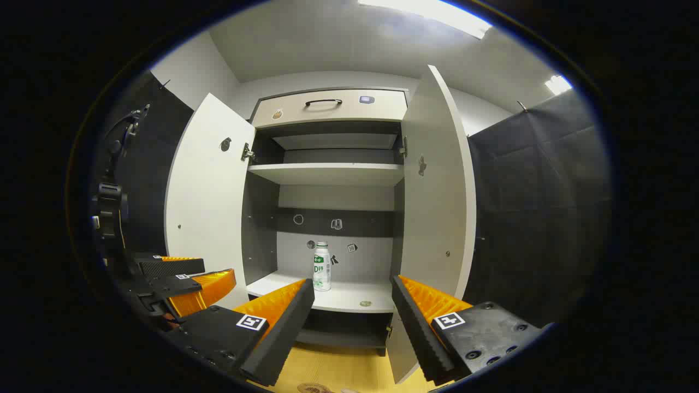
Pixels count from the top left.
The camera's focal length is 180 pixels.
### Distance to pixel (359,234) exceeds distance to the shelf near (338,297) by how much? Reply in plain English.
That's about 0.193 m.

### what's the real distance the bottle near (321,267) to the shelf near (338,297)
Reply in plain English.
My estimate is 0.129 m.

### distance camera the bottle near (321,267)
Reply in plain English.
Roughly 0.529 m from the viewpoint.

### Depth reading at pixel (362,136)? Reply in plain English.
Approximately 0.585 m.

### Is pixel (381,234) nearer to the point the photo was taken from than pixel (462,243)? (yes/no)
No

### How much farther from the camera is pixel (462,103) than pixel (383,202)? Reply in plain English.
It's 0.707 m farther away.

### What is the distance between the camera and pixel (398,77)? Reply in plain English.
Roughly 1.358 m from the viewpoint.

